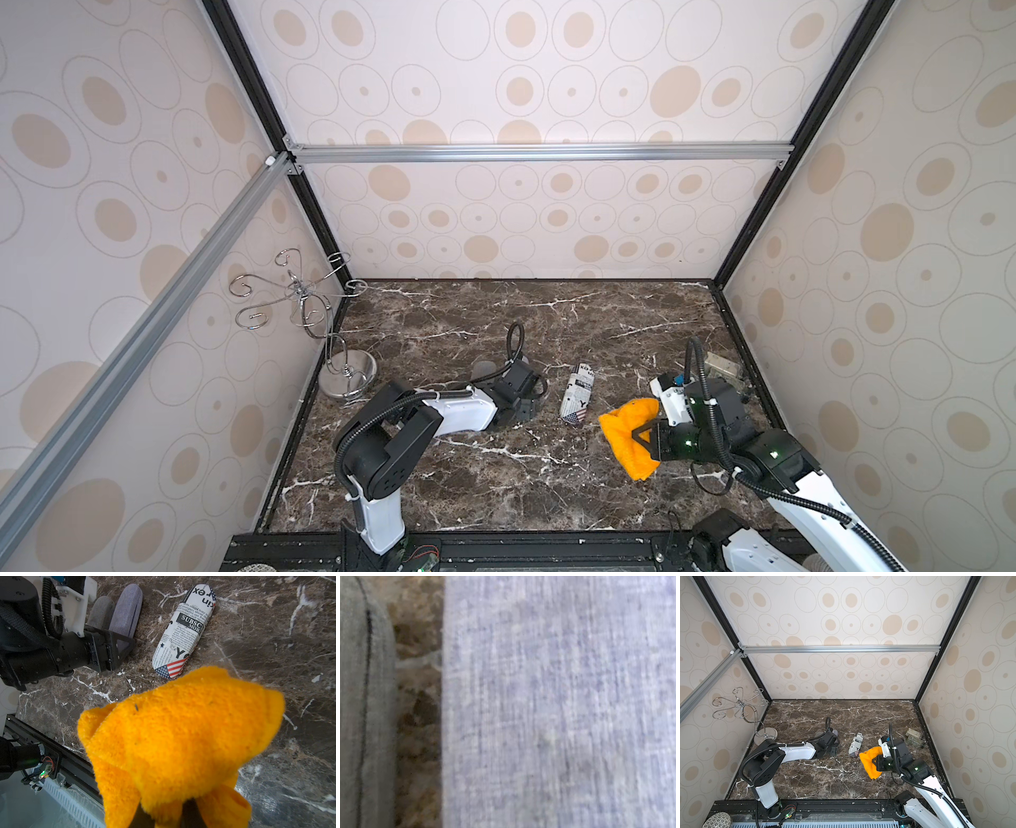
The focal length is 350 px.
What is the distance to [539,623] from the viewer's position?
7.6 cm

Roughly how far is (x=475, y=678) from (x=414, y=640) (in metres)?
0.05

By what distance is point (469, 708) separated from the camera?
0.08 m

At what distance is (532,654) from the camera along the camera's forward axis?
76mm

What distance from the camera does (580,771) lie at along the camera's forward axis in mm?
70

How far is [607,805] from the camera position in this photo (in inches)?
2.68

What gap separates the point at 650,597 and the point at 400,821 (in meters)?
0.09

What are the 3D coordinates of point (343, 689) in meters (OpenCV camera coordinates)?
(-0.036, -0.003, 0.090)

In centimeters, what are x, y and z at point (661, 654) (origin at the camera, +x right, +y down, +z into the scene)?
(3.2, -0.9, 6.8)

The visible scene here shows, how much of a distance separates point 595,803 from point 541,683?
0.082 feet

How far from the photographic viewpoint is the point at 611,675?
0.229 feet

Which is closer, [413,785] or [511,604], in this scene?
[511,604]

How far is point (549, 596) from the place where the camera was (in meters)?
0.08

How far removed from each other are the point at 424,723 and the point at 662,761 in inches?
2.93

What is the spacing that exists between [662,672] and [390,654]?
72 millimetres

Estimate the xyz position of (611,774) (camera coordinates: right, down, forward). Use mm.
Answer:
(21, 13, 68)

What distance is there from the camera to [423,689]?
0.12 meters

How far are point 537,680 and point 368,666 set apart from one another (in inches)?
1.79

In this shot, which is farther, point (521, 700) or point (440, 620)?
point (440, 620)

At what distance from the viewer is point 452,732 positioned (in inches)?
3.28
